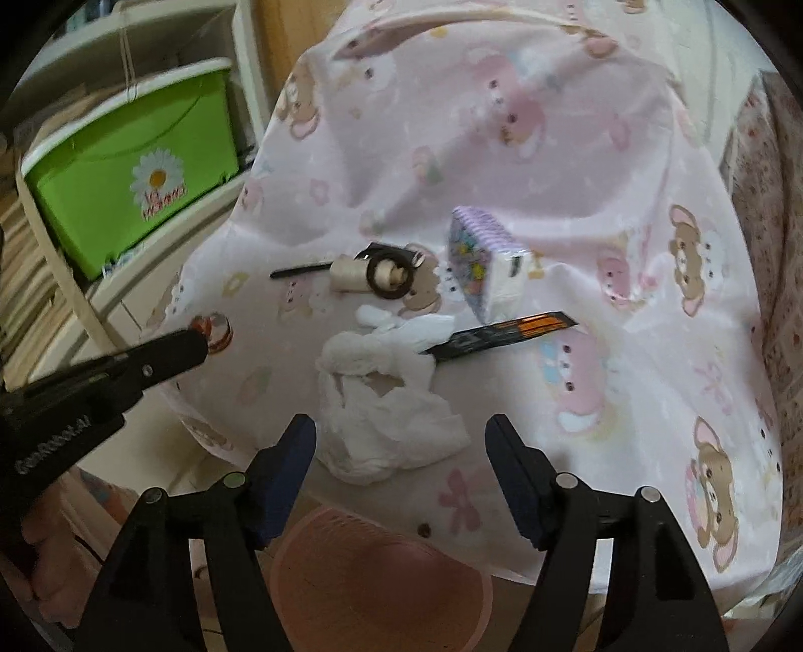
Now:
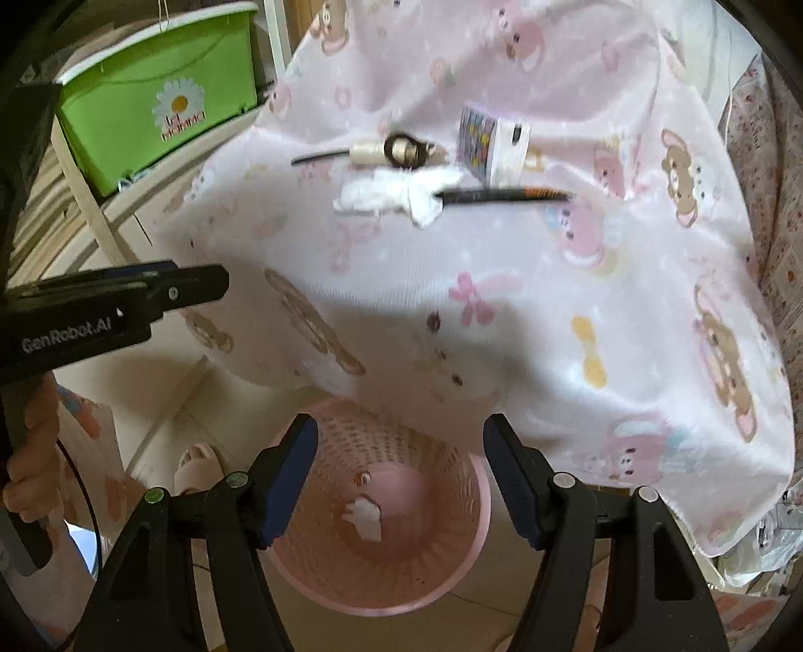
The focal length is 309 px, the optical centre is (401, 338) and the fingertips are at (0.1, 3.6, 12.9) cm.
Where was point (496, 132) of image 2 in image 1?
[492, 267]
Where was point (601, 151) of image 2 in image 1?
[607, 251]
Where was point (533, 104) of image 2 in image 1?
[532, 199]
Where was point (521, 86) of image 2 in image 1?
[518, 178]
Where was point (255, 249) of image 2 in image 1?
[244, 418]
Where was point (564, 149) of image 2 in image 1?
[566, 249]
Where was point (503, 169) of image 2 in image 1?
[499, 302]
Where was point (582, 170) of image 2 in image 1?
[584, 270]
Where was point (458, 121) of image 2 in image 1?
[448, 224]
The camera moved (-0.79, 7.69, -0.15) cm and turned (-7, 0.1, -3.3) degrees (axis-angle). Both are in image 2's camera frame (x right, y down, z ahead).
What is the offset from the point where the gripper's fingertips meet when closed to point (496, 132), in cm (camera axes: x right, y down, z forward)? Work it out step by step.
Same point in image 1: (492, 267)
Lens distortion: too large to triangulate
Depth by eye ≈ 15.9 cm
Right of the camera ≈ 6.1 cm
Down from the camera ≈ -13.3 cm
Offset = (right, down, depth) − fingertips = (6.1, -13.3, 15.9) − (0.1, 3.6, 12.9) = (6.0, -16.9, 3.0) cm
Would closing now pinch that exact spot? no
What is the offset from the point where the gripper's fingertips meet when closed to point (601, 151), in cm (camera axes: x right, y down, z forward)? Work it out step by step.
Same point in image 1: (607, 251)
Lens distortion: too large to triangulate
Depth by eye ≈ 18.2 cm
Right of the camera ≈ 16.8 cm
Down from the camera ≈ -15.7 cm
Offset = (right, down, depth) − fingertips = (16.8, -15.7, 18.2) − (0.1, 3.6, 12.9) = (16.7, -19.3, 5.3) cm
Would closing now pinch that exact spot? no
